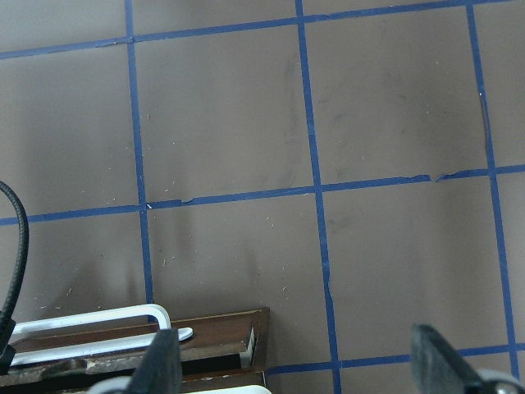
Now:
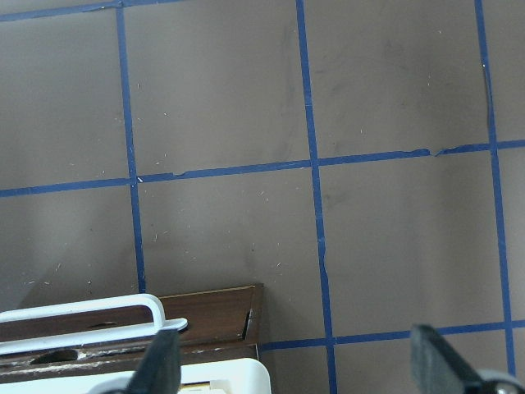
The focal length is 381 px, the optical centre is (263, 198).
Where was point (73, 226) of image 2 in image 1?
[84, 252]
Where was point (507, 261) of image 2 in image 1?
[509, 284]
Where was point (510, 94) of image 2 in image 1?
[507, 121]
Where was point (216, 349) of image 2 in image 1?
[225, 376]
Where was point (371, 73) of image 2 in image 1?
[371, 102]
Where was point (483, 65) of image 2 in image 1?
[480, 93]
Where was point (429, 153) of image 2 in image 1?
[429, 179]
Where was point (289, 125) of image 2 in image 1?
[293, 152]
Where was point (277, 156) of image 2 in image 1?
[282, 183]
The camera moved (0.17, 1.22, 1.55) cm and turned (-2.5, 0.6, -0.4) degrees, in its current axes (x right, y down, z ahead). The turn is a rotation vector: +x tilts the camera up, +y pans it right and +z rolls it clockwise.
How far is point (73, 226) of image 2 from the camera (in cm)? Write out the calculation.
Match in image 1: (84, 252)
Lens distortion: small
With the camera's turn undone = (84, 252) rotated by (2.5, -0.6, 0.4) degrees = (80, 234)
Parallax in y = 234 − 226 = 8 px, too small to triangulate
Depth by eye ≈ 51.4 cm
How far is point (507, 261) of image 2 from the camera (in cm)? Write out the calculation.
Match in image 1: (509, 284)
Lens distortion: small
With the camera's turn undone = (509, 284) rotated by (2.5, -0.6, 0.4) degrees = (501, 268)
Parallax in y = 268 − 261 = 7 px, too small to triangulate
Depth by eye ≈ 50.5 cm
